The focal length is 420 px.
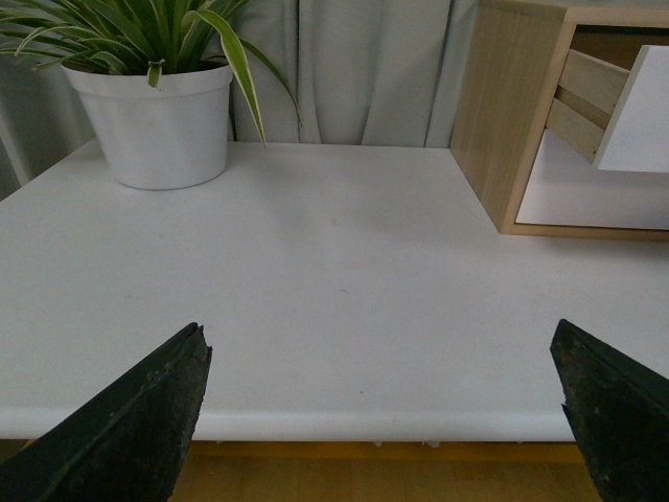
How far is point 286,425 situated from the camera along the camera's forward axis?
25.2 centimetres

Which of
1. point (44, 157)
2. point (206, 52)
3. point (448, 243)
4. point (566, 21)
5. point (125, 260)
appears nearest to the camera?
point (566, 21)

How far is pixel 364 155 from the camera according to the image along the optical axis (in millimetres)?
656

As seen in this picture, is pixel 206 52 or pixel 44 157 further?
pixel 44 157

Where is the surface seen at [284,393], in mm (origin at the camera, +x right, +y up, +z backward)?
(-31, -87, -264)

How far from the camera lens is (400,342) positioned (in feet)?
1.005

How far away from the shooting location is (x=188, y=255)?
398mm

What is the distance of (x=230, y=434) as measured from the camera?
9.96 inches

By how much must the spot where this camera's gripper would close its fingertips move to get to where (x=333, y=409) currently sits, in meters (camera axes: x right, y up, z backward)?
(-0.010, -0.075, -0.153)

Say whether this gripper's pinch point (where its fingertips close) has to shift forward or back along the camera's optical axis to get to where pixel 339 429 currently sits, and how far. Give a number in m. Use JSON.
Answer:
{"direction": "forward", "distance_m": 0.150}

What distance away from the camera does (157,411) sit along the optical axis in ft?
0.248

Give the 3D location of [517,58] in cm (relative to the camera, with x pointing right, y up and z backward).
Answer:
(18.5, 20.0, -41.5)

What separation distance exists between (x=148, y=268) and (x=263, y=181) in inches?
8.58

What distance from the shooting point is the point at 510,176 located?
0.428 m

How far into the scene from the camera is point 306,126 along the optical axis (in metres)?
0.640

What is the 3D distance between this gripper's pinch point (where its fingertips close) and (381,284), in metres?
0.265

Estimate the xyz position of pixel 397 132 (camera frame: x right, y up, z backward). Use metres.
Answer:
(0.099, 0.194, -0.648)

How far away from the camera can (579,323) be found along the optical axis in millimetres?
330

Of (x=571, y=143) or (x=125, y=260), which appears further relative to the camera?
(x=125, y=260)

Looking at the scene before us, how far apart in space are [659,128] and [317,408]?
0.962 feet

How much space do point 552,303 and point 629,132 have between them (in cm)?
14.3

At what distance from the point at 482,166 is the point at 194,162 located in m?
0.351

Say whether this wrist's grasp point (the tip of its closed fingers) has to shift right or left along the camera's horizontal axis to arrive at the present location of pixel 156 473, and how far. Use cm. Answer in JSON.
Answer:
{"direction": "left", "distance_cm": 4.4}

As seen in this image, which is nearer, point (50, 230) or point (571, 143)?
point (571, 143)

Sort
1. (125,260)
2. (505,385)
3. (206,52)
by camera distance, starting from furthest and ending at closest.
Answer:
(206,52)
(125,260)
(505,385)

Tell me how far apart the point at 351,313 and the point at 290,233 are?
139 millimetres

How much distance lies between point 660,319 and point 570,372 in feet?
1.072
